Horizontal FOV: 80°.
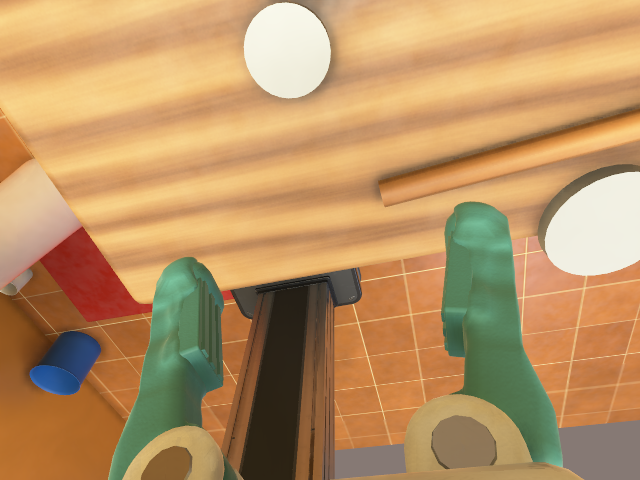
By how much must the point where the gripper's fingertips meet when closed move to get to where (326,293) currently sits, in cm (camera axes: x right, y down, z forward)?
(1.7, 14.9, 99.1)

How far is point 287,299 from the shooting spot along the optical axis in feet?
3.715

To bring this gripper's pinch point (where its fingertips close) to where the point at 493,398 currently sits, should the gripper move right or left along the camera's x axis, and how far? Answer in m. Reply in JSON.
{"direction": "right", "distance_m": 0.028}

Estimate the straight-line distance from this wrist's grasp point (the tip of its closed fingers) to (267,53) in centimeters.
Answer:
18.1

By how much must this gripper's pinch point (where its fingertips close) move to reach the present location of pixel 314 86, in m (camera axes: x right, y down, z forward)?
(-0.006, -0.109, 0.136)

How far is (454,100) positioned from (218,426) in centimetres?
223.8

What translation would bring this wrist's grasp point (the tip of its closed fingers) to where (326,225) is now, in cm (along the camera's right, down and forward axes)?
(0.4, -1.8, 21.4)

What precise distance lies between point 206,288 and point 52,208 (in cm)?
127.9

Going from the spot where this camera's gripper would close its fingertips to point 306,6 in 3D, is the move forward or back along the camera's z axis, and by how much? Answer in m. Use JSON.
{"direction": "forward", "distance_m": 0.122}

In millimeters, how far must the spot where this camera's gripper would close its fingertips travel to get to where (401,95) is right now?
194

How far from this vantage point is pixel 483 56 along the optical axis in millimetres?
258

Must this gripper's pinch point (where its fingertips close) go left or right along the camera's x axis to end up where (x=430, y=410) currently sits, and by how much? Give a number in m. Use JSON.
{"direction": "right", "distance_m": 0.017}

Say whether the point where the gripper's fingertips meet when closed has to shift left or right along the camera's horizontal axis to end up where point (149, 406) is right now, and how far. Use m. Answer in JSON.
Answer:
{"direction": "left", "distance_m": 0.038}

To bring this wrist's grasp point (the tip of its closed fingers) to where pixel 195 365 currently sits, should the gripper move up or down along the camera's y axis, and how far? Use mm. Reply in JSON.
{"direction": "down", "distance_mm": 25}

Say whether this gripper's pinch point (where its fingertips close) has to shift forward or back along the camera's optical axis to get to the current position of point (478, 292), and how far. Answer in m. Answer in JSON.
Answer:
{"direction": "back", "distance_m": 0.039}

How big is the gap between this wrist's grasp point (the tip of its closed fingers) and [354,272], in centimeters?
103.8

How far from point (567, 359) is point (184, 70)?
77.97 inches

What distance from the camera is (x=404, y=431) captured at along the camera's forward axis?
207.3 centimetres

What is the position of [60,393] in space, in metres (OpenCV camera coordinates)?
(-1.114, 0.659, 1.650)

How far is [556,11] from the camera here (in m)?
0.242
